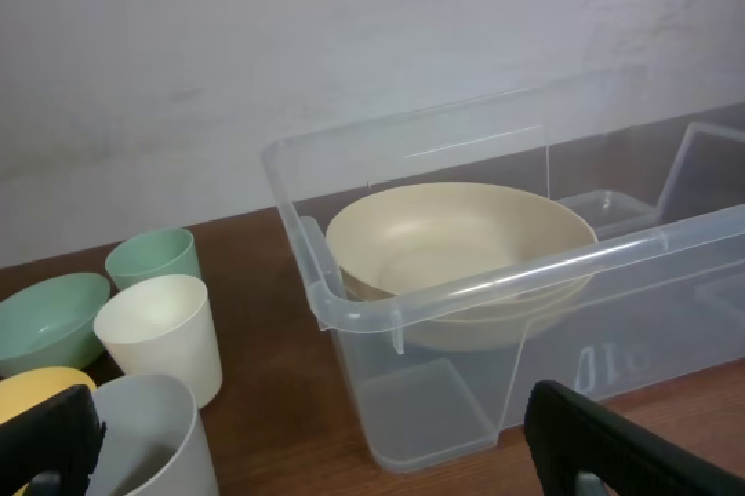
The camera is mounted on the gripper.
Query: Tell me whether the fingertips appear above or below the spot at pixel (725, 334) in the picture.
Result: Below.
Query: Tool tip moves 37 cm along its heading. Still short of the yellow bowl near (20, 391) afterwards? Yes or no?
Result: No.
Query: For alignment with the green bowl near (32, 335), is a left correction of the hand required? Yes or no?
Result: Yes.
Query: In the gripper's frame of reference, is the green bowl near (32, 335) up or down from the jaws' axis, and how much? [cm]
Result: 19.4 cm down.
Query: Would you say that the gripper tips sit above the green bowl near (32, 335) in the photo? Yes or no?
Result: No.
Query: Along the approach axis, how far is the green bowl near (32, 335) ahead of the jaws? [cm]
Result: Approx. 28.0 cm.
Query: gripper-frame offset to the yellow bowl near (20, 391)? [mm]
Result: 211 mm to the left, 158 mm down and 167 mm forward.
